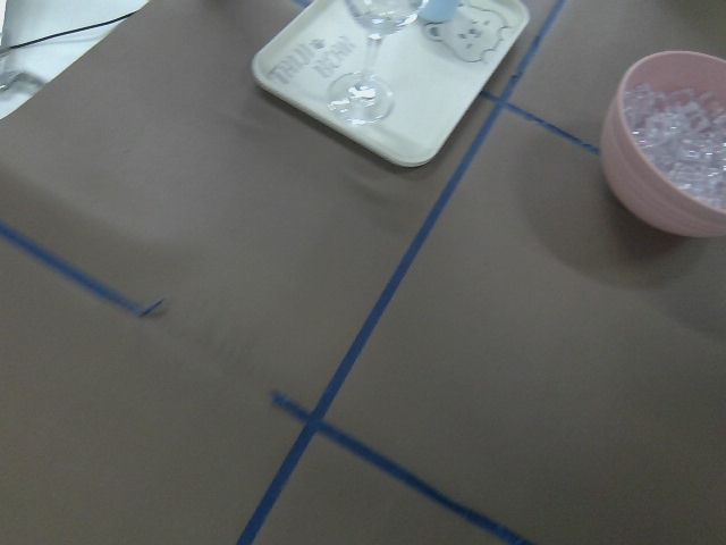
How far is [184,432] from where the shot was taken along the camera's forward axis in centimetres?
39.7

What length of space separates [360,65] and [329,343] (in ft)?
1.072

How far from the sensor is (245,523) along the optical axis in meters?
0.377

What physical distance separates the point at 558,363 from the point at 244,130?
0.374m

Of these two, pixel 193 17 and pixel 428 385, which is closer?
pixel 428 385

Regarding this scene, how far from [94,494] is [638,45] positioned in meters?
0.772

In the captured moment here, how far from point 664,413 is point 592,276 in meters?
0.137

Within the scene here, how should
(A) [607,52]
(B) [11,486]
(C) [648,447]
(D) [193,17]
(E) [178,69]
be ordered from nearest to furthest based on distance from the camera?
(B) [11,486] < (C) [648,447] < (E) [178,69] < (D) [193,17] < (A) [607,52]

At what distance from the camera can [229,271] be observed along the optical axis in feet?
1.512

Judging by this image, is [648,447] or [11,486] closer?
[11,486]

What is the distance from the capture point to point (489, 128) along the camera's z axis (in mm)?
578

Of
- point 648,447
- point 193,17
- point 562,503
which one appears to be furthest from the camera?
point 193,17

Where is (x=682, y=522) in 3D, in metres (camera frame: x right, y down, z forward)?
(0.255, 0.198, 0.420)

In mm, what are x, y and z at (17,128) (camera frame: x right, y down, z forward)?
(-326, -138, 494)

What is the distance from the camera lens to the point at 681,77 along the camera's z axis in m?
0.548

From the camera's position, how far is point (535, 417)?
442mm

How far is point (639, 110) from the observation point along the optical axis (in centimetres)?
53.7

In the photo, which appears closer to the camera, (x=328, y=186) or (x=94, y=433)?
(x=94, y=433)

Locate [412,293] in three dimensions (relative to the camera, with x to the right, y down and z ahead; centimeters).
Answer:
(4.4, 1.6, 47.7)

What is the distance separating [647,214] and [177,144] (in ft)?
1.490

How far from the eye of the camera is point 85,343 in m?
0.415

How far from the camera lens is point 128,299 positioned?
0.437 metres

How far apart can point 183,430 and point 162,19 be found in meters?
0.448
